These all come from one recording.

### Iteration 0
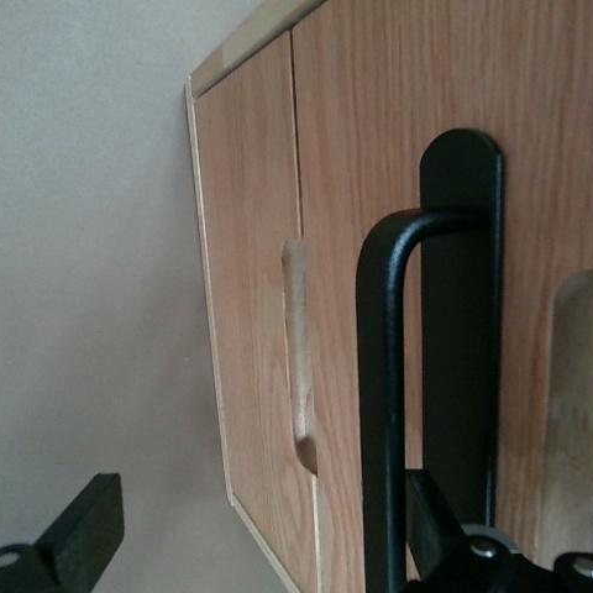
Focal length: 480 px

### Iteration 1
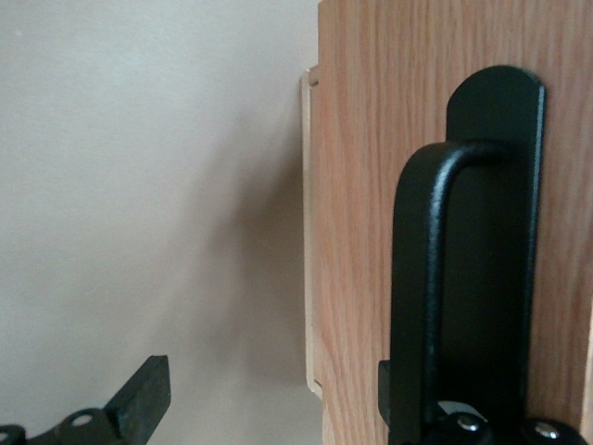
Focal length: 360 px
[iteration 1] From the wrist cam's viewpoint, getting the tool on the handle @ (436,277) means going up.
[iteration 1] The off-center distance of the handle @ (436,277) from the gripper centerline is 49mm right.
